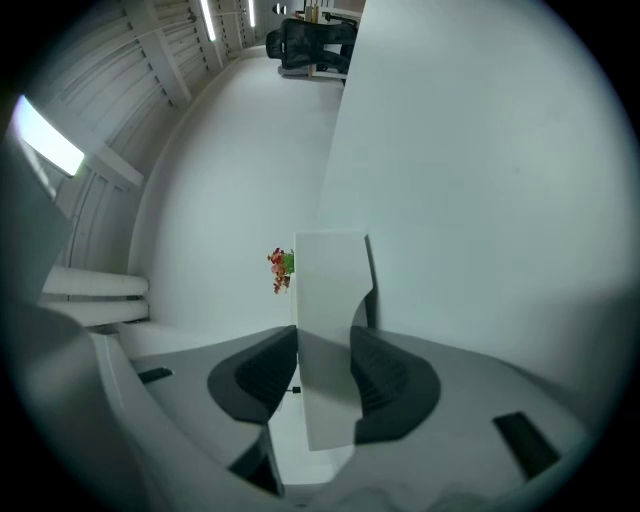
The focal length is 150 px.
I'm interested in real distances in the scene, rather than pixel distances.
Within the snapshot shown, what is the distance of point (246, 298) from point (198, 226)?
0.789m

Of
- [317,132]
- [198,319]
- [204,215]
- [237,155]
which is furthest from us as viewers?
[317,132]

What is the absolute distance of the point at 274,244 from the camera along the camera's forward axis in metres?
1.180

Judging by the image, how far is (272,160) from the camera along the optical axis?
4.331 ft

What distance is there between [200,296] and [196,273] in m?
0.197

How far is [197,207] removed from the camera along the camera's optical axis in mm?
1149

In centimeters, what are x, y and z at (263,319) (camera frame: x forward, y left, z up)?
(106.7, 44.5, -51.7)

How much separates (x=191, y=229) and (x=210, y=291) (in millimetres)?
597

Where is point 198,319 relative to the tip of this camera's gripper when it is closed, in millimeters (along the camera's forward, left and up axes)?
(881, 1012, -504)

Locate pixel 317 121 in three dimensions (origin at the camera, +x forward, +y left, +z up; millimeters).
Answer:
(1500, 42, 1612)

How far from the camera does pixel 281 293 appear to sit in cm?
111.8

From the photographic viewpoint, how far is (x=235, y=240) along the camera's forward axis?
114.6 centimetres

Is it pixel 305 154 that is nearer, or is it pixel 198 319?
pixel 198 319

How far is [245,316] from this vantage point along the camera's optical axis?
1052mm

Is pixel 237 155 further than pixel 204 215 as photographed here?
Yes

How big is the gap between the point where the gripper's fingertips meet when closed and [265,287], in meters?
1.113

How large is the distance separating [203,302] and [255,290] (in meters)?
0.478

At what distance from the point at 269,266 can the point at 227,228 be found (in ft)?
1.650

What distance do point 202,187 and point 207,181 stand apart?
0.256ft

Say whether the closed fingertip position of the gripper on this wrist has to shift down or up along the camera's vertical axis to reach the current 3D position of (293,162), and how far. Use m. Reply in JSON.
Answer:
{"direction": "up", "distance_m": 0.944}

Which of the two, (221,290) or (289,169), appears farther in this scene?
(289,169)

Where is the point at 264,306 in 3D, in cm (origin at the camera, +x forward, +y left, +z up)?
(108.5, 43.6, -41.6)

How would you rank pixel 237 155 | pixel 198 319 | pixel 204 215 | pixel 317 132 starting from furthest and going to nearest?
1. pixel 317 132
2. pixel 237 155
3. pixel 204 215
4. pixel 198 319

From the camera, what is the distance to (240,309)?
1.056 metres

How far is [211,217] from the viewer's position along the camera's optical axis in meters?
1.151

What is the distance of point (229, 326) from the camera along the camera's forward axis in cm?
101.9
